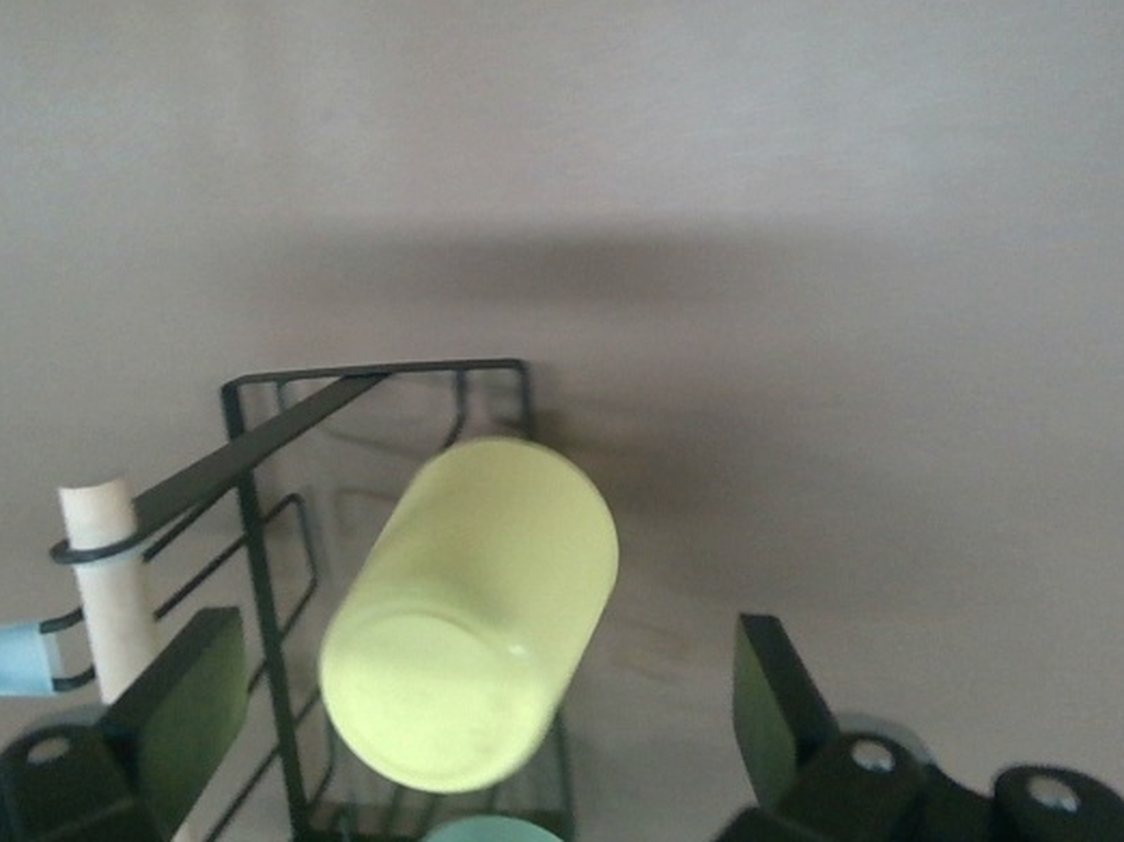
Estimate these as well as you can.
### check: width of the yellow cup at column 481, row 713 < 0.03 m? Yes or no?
No

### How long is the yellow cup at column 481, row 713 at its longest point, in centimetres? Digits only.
10.4

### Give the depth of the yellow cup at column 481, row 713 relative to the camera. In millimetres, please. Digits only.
197

